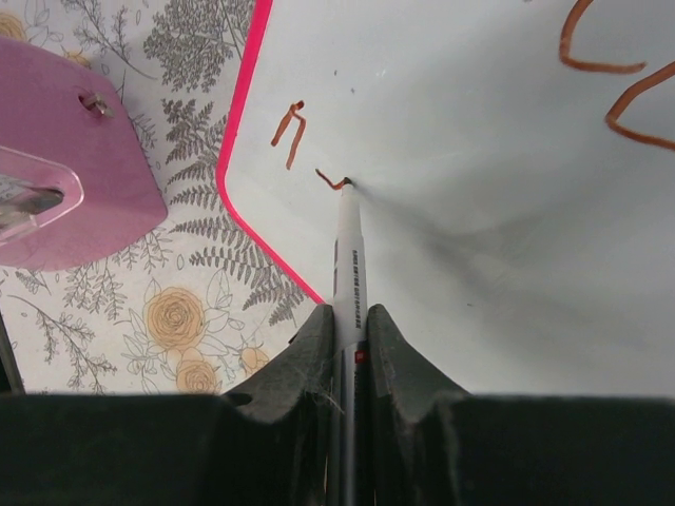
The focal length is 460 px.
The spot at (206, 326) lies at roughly 29 cm from the camera.
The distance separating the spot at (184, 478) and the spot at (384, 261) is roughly 18 cm.
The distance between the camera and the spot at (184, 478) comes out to 3 cm.
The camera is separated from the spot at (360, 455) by 9 cm.
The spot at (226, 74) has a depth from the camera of 29 cm.
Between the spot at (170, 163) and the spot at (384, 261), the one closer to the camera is the spot at (384, 261).
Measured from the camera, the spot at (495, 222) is 15 cm away.
